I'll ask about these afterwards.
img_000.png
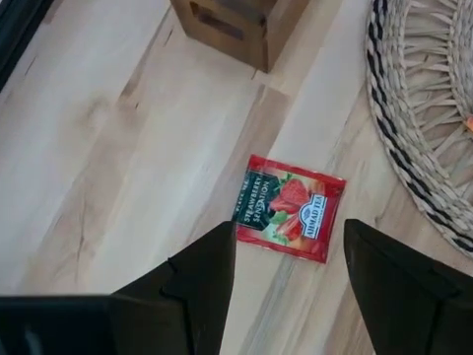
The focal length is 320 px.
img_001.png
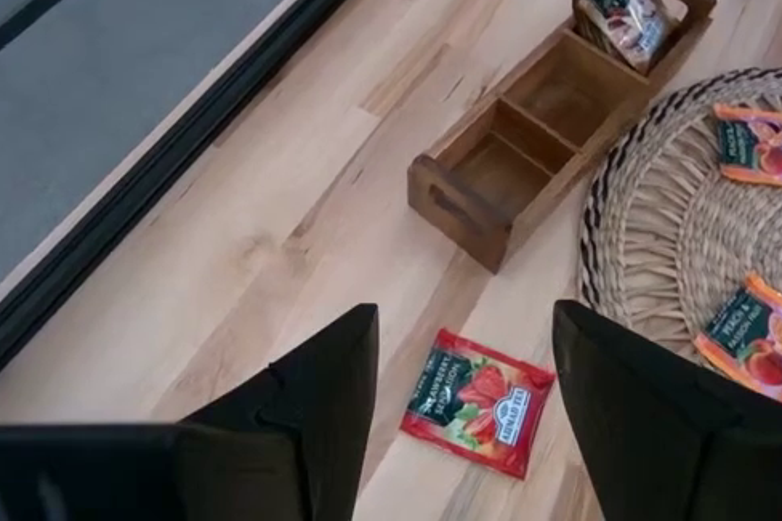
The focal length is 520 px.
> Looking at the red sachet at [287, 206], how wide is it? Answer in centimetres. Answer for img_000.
I'd put it at 7.4cm.
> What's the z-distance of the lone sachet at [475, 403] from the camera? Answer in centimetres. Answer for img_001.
Close to 30.5cm.
